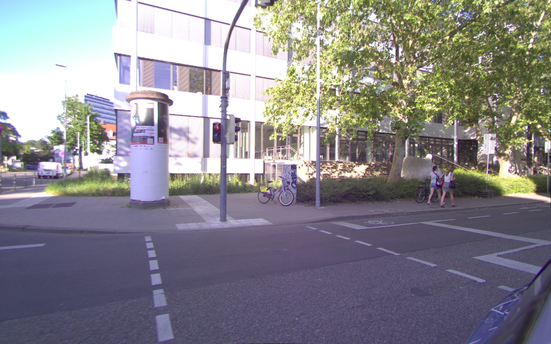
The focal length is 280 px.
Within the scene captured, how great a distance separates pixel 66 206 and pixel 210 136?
12.9 m

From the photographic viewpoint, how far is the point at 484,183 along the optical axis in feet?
53.2

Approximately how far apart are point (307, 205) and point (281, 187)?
4.23 ft

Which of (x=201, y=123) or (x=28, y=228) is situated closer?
(x=28, y=228)

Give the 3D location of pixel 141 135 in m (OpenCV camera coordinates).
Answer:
(-4.67, -1.15, 10.23)

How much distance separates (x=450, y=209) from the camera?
11772 millimetres

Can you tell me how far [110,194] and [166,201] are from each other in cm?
450

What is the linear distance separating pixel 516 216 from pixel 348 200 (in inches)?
226

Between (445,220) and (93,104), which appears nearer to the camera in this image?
(445,220)

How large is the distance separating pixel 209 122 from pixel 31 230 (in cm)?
1611

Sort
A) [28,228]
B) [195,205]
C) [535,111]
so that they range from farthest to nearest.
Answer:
[535,111] > [195,205] > [28,228]

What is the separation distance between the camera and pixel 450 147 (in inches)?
1407

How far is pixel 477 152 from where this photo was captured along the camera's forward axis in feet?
137

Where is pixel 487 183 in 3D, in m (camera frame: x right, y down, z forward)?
(12.23, 0.78, 16.16)

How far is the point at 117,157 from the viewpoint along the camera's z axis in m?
19.5

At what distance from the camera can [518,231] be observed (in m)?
7.29

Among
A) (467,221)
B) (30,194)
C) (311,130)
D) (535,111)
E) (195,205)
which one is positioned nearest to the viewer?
(467,221)

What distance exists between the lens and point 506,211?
11.1 meters

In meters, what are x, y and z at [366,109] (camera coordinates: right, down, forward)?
(4.91, -3.00, 14.87)

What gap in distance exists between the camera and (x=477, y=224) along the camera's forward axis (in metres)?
8.26

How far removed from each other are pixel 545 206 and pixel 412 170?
568 centimetres

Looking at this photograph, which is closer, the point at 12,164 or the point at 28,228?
the point at 28,228

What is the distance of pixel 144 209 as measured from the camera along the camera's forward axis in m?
9.88
